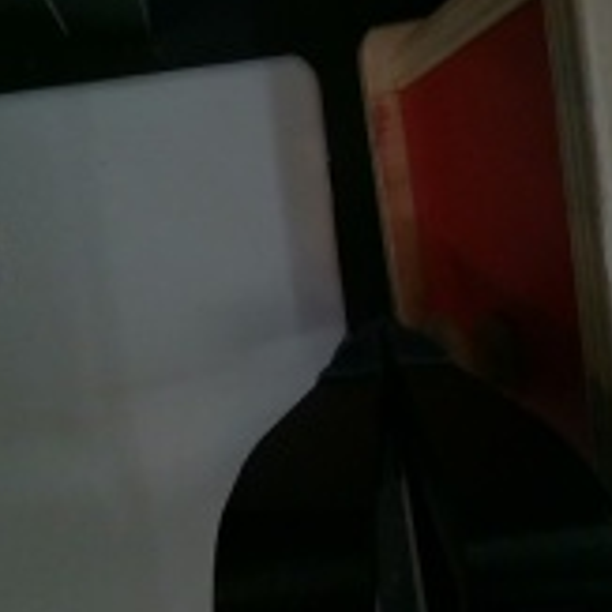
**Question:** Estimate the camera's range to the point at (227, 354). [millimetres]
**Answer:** 183

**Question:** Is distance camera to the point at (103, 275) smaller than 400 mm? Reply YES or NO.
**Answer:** YES.

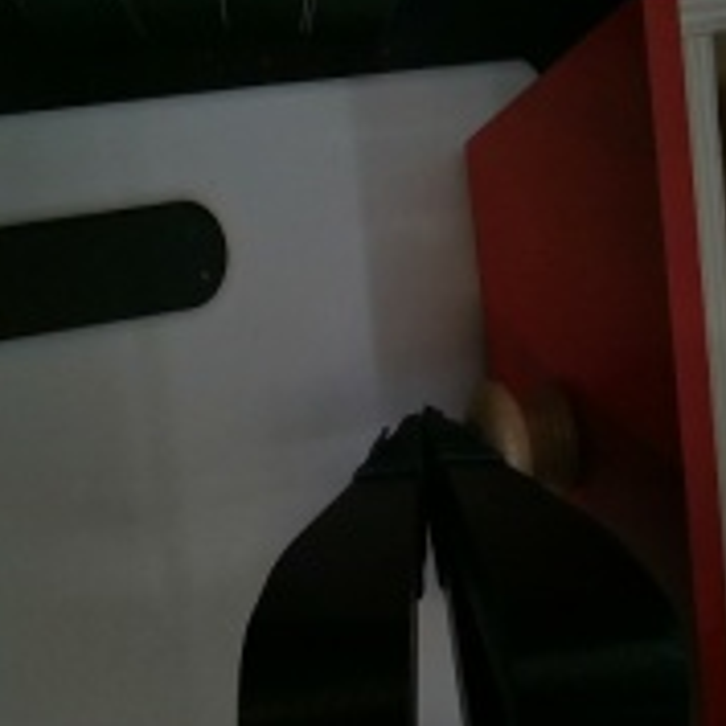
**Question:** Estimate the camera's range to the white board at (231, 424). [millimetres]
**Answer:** 183

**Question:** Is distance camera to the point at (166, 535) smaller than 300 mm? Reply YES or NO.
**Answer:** YES.

